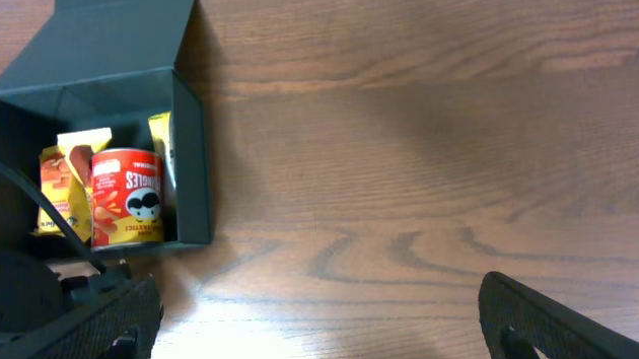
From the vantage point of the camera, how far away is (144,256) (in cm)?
37.4

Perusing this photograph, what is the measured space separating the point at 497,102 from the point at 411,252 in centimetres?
21.0

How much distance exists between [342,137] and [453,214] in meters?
0.15

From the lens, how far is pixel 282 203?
1.255 feet

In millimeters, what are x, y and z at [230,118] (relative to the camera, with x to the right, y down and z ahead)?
(-110, -76, 406)

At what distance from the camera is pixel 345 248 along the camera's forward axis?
0.37 m

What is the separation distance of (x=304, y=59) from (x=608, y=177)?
382mm

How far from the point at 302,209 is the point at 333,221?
0.123 ft

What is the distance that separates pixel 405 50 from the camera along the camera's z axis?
417 mm

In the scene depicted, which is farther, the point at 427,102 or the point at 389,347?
the point at 427,102

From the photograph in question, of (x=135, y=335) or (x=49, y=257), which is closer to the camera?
(x=135, y=335)

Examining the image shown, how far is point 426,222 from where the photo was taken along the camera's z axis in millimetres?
373

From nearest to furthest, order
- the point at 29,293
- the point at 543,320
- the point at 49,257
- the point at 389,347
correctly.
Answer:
the point at 543,320 < the point at 29,293 < the point at 389,347 < the point at 49,257

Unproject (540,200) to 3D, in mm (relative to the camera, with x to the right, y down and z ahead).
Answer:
(250, 24, 374)

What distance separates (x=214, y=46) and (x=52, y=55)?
181mm

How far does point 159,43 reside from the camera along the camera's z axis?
0.36 m

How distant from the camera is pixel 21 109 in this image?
1.184 feet

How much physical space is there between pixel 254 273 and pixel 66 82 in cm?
28.0

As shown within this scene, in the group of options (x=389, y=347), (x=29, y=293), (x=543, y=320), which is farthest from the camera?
(x=389, y=347)

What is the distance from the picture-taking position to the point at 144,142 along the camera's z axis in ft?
1.31

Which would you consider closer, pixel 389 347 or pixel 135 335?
pixel 135 335

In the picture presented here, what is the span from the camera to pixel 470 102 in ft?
1.31

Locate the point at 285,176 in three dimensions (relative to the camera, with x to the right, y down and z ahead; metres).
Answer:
(-0.040, -0.003, 0.389)
